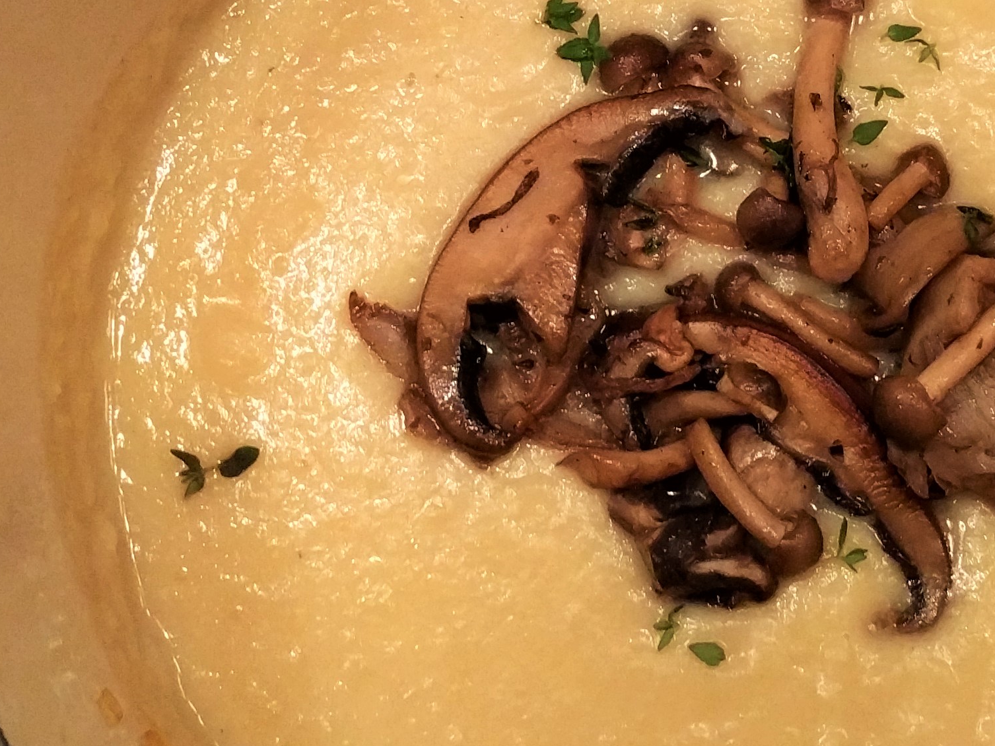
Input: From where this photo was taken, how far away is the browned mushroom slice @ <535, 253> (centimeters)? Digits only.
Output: 27.8
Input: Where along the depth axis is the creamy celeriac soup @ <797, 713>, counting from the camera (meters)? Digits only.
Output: 0.284
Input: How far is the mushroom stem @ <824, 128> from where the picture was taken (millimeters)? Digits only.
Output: 279
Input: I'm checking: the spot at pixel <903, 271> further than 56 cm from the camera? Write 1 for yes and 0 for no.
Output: 0
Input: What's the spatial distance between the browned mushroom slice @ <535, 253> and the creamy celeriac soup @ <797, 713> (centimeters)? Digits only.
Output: 7.7
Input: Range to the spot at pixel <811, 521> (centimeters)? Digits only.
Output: 27.7
